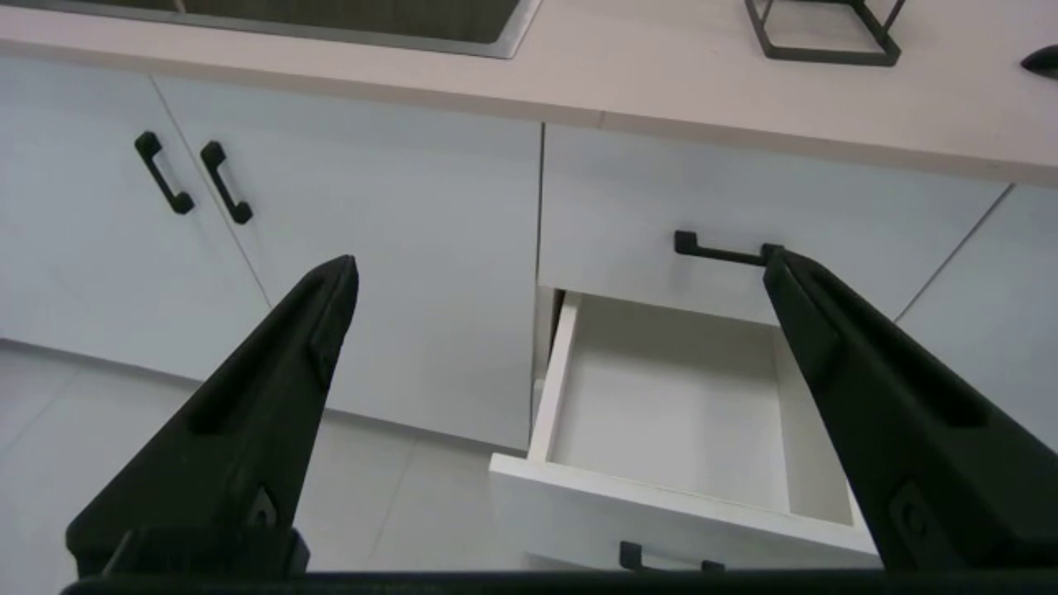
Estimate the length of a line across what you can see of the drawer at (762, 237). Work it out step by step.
Actual size ≈ 37.0 cm
Edges: (543, 208), (943, 261)
Apparent size = √((943 - 543)² + (261 - 208)²) = 403 px
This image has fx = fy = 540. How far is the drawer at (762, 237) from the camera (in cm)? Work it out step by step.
Depth = focal length × actual size / apparent size = 540 × 37.0 / 403 = 49.6 cm
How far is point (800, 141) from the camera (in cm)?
41.5
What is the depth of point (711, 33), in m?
0.548
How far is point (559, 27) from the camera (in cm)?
55.3
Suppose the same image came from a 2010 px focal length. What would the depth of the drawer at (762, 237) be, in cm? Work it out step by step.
Depth = focal length × actual size / apparent size = 2010 × 37.0 / 403 = 184.5 cm
